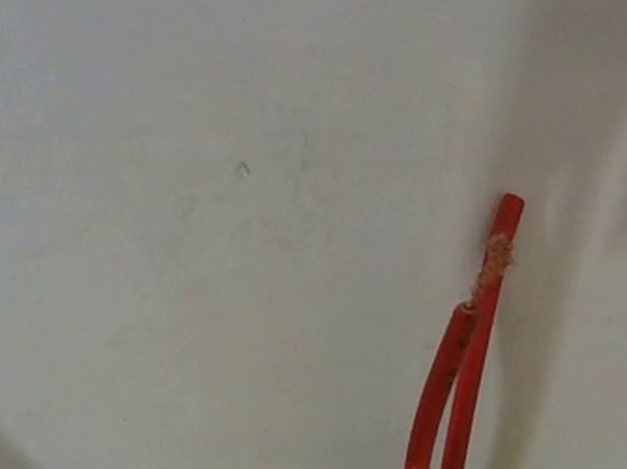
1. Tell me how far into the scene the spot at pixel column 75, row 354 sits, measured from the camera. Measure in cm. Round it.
~11cm
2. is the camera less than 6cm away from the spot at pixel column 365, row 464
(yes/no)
No
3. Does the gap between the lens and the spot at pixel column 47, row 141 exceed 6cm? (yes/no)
Yes
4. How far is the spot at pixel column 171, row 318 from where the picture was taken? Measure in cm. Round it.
~10cm
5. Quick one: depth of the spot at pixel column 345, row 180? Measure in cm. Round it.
~10cm
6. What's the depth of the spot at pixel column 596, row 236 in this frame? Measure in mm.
~100mm
